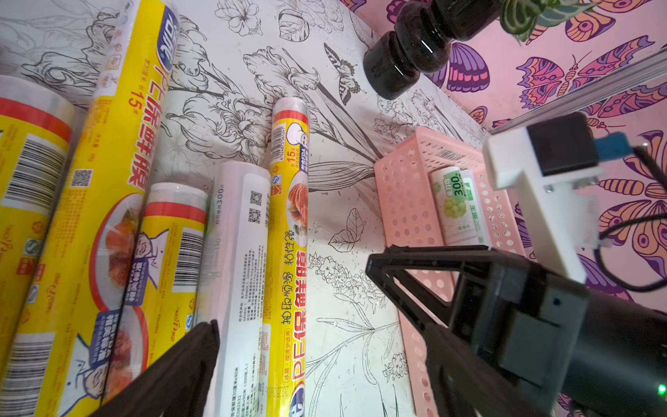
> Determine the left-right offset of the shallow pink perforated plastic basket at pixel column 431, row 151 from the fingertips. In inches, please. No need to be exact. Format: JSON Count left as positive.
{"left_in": -6}
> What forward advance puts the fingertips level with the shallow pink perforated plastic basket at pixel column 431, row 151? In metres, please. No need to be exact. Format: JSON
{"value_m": 0.25}
